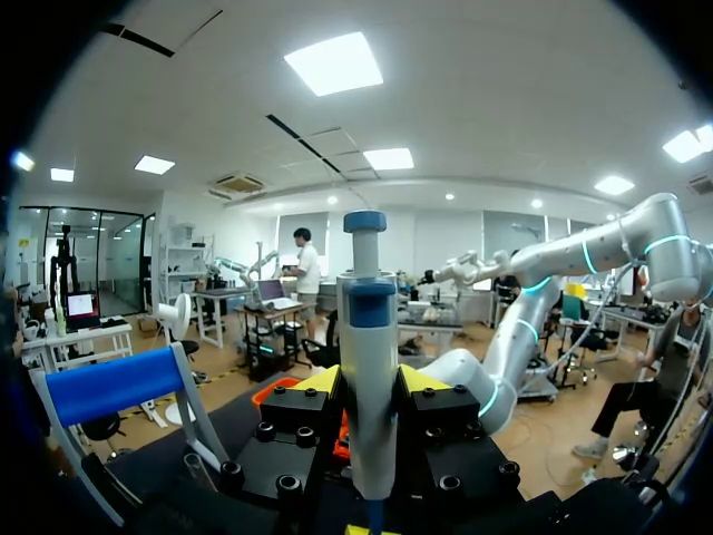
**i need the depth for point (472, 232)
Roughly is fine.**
185 in

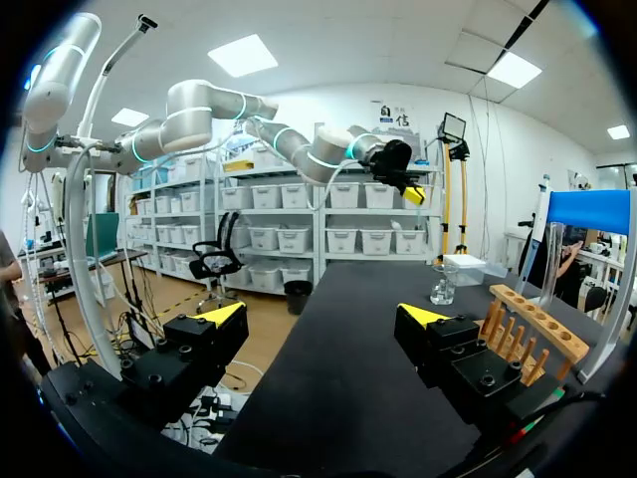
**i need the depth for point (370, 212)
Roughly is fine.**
73 in

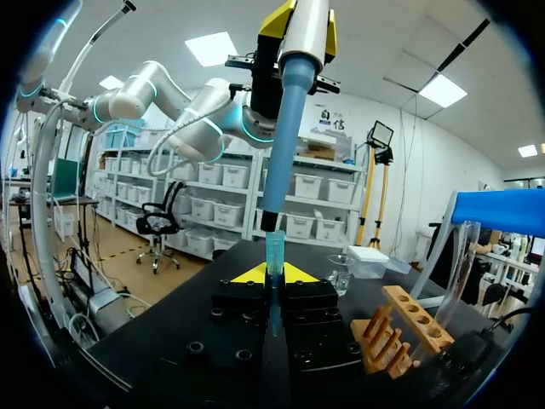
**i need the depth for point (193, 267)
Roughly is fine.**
71 in

